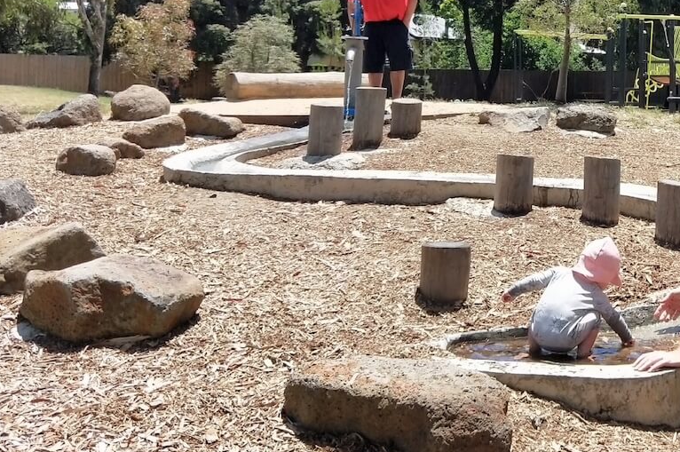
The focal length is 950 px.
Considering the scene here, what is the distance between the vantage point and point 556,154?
8514 mm

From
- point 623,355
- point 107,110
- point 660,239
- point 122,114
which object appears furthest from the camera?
point 107,110

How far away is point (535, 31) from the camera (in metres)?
17.3

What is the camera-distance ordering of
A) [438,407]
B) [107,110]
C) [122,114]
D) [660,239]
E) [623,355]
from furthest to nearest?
[107,110]
[122,114]
[660,239]
[623,355]
[438,407]

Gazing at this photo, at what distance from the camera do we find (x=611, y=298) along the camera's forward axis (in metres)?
5.05

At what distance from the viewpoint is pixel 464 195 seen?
260 inches

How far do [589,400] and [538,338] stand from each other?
19.8 inches

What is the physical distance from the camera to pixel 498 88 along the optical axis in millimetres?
28110

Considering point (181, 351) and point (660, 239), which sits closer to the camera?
point (181, 351)

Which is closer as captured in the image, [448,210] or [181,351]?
[181,351]

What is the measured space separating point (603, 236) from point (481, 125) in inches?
175

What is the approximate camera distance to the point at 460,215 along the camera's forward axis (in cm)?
627

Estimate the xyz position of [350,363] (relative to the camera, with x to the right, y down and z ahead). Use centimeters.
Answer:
(4, 54, 372)

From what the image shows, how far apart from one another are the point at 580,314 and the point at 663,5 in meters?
24.4

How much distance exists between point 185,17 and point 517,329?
72.9 feet

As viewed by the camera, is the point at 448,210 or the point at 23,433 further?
the point at 448,210

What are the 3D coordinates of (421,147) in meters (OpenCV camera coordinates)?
(0.72, -0.69, 8.38)

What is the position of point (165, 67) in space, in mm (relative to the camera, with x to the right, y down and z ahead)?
(-4527, -4101, 24554)

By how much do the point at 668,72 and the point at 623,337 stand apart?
15.2 metres

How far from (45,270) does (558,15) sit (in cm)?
1329

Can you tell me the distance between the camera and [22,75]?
110 ft

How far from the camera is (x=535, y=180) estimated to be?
6.70 meters

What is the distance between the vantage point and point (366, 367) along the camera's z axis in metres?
3.67
